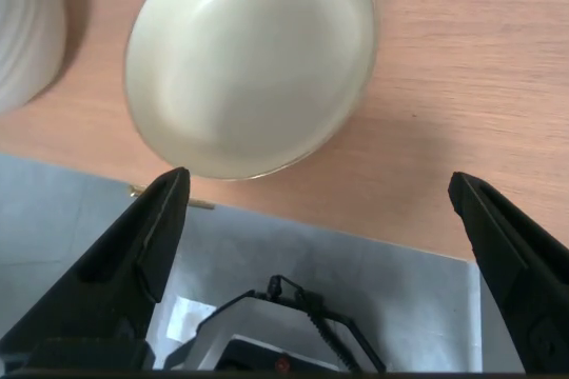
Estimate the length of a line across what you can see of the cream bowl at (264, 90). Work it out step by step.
Actual size ≈ 14.1 cm
Endpoints: (125, 90), (361, 90)
Apparent size = 361 - 125 = 236 px
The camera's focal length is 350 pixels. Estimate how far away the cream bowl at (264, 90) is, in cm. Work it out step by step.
Depth = focal length · actual size / apparent size = 350 · 14.1 / 236 = 20.9 cm
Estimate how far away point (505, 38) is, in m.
0.177
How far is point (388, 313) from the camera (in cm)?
88.2
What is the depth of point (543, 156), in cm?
16.4
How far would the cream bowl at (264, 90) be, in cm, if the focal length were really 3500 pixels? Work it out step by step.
Depth = focal length · actual size / apparent size = 3500 · 14.1 / 236 = 209.1 cm
